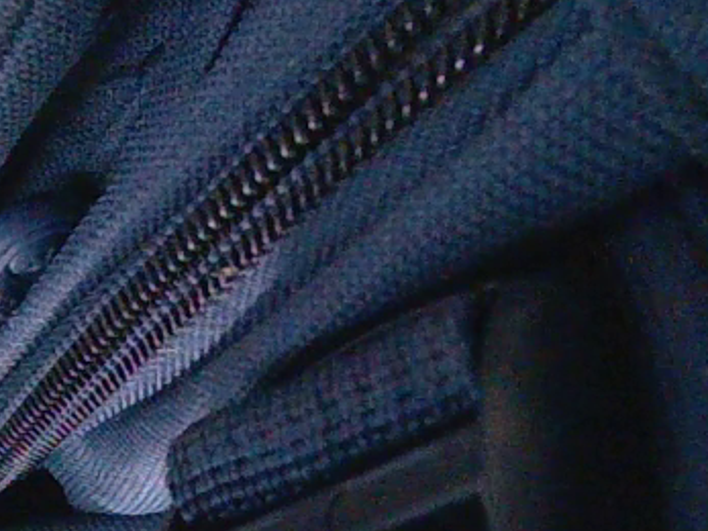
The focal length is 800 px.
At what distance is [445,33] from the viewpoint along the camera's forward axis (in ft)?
0.207

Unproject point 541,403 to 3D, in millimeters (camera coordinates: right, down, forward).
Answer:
(13, 9, 56)

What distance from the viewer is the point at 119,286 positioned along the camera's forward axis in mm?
78

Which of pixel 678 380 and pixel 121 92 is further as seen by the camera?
pixel 121 92

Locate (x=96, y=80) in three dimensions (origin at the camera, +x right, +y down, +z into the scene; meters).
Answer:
(-0.026, -0.019, 0.079)

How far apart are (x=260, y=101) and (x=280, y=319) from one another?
0.068ft

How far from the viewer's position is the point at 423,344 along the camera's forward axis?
0.203 feet

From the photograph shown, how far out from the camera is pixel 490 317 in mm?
61

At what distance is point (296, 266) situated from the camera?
75 mm

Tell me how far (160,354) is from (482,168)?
39mm

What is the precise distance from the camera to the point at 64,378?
8.5 cm

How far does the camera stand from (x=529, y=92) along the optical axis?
62mm

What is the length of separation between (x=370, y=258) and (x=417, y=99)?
14 millimetres

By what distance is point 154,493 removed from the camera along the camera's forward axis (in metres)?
0.090

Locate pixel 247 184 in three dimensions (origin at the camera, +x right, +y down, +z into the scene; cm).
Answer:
(-1.0, -0.7, 7.1)

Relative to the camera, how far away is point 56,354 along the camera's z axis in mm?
83

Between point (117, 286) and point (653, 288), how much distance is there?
0.049 metres

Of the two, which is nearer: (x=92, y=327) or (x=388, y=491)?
(x=388, y=491)
